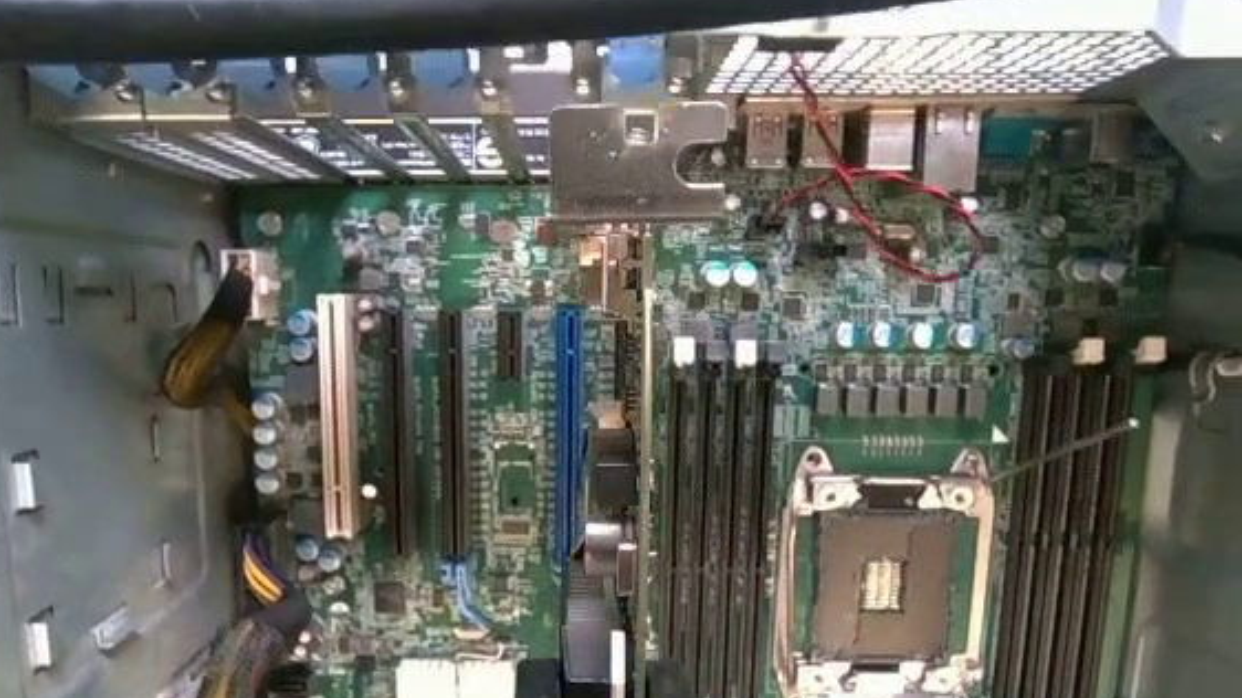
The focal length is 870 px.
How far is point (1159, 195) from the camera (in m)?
0.292
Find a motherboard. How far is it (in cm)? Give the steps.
Pixel: (840, 480)
Endpoints: (251, 385), (1141, 479)
Span in pixels = sqrt((1141 - 251)^2 + (479 - 385)^2) = 895 px
Actual span ≈ 32.2 cm
Distance from the camera = focal length * actual span / span in pixels = 870 * 32.2 / 895 = 31.3 cm
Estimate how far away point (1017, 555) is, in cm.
30.9
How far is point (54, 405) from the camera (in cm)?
21.0
